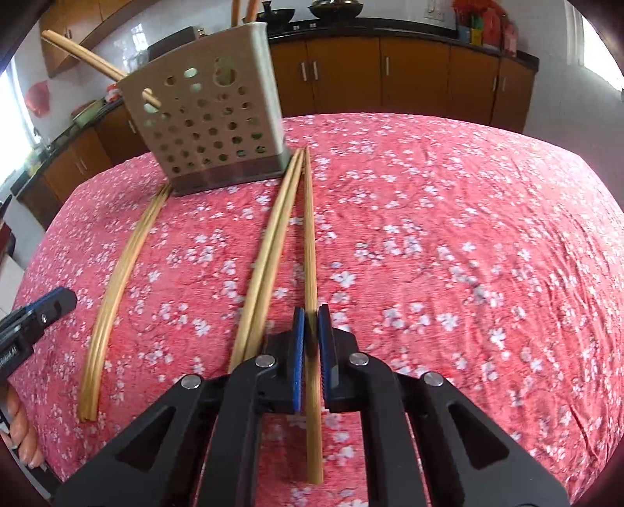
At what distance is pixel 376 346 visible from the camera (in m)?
0.12

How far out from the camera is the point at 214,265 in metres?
0.16

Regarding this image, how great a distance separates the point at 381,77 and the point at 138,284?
139.7 centimetres

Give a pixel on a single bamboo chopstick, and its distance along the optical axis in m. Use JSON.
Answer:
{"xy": [311, 249], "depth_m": 0.158}

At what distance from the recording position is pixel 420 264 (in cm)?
14.5

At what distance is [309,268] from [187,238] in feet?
0.37

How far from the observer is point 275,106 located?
18.2 cm

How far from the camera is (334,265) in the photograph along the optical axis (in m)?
0.15

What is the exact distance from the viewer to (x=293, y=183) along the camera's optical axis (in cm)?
20.3

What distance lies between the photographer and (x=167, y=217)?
209 millimetres

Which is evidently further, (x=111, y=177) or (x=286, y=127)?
(x=111, y=177)

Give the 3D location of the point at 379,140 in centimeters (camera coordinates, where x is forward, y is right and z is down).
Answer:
(24.8, 7.8, -13.0)

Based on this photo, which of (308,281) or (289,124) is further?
(289,124)

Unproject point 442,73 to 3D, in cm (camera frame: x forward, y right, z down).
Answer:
(92.7, 74.3, -101.8)

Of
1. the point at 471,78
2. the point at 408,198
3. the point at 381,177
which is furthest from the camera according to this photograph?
the point at 471,78

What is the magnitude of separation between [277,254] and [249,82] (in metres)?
0.13

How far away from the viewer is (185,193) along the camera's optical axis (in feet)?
0.74
